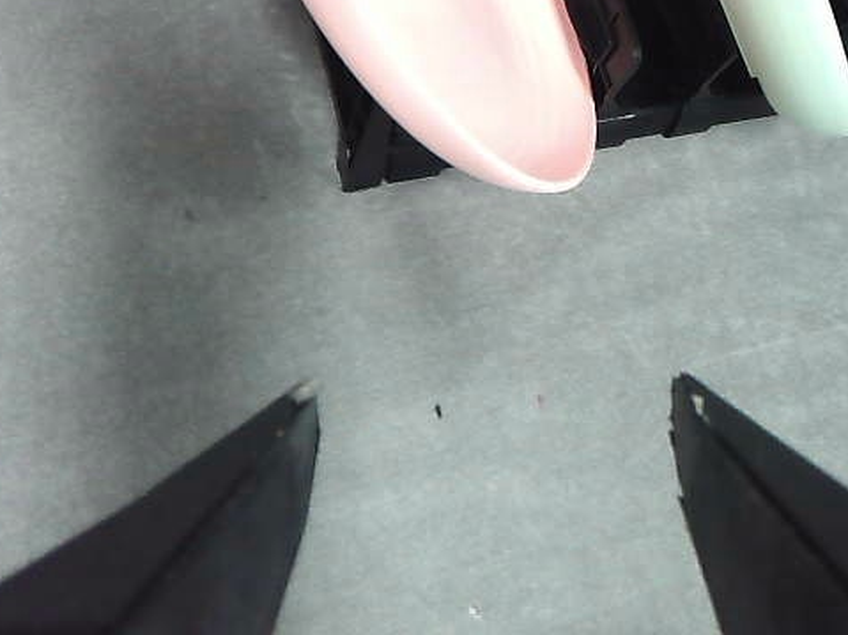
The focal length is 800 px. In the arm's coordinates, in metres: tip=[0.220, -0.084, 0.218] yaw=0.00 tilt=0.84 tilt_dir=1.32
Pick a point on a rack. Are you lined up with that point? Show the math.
Rack: pixel (691, 29)
Where the gripper would land if lowered straight down: (358, 519)
Gap right in the picture ≈ 0.126 m
Gap up in the picture ≈ 0.200 m
Picture right, in the arm's axes = (cos(yaw), sin(yaw)) = (cos(0.00), sin(0.00)) = (1.000, 0.000)
Picture up, in the arm's axes = (-sin(yaw), cos(yaw)) = (0.000, 1.000)
Move = gap right × picture right + gap up × picture up = 0.126 × (1.000, 0.000) + 0.200 × (0.000, 1.000) = (0.126, 0.200) m
Goal = tip + move = (0.220, -0.084) + (0.126, 0.200) = (0.346, 0.116) m
Distance to move = √(0.126² + 0.200²) = 0.236 m
Lined up (within 0.02 m)? 0.236 ≥ 0.02, so no
